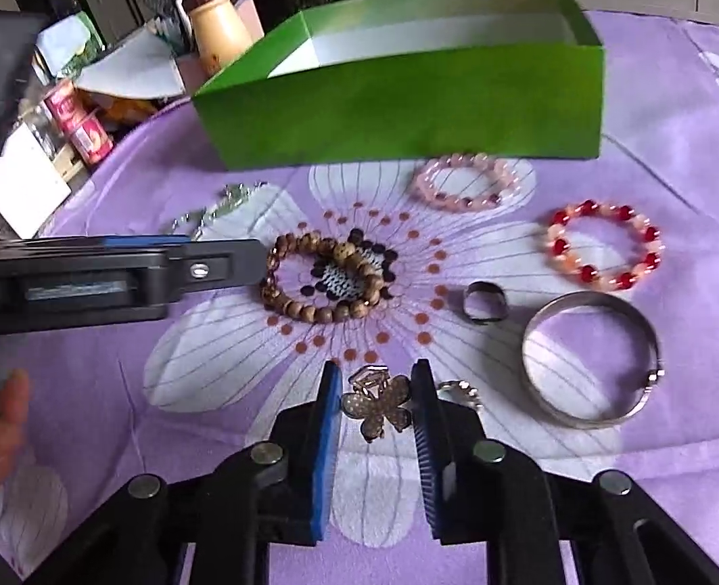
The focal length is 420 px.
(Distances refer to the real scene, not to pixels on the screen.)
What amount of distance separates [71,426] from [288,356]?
0.480ft

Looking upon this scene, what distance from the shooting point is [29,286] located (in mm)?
83

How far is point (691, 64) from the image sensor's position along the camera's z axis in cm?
26.2

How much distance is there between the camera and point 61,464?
17.7 centimetres

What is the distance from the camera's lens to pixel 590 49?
0.527ft

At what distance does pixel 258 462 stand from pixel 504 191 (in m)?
0.19

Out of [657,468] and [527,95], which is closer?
[657,468]

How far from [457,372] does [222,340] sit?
4.66 inches

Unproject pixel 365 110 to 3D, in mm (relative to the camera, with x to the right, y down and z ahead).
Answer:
(3, -110, 237)

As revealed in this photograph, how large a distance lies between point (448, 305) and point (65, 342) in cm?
25.8

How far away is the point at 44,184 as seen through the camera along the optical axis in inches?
15.96

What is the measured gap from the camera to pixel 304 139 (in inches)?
10.57

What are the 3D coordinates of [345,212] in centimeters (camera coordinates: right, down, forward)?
(-0.9, -4.7, 24.2)

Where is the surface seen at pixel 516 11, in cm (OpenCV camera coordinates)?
(14.6, -26.3, 30.6)

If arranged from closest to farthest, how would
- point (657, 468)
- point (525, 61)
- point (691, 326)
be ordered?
point (657, 468) → point (691, 326) → point (525, 61)

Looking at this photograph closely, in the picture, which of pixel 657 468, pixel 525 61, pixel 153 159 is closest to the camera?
pixel 657 468

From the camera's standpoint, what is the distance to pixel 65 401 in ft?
0.68

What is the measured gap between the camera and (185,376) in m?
0.20

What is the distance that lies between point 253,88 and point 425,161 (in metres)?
0.12

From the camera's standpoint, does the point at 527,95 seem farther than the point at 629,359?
Yes

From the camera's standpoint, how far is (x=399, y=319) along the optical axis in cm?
18.5

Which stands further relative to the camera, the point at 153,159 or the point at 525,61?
the point at 153,159

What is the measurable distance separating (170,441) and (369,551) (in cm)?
10.6
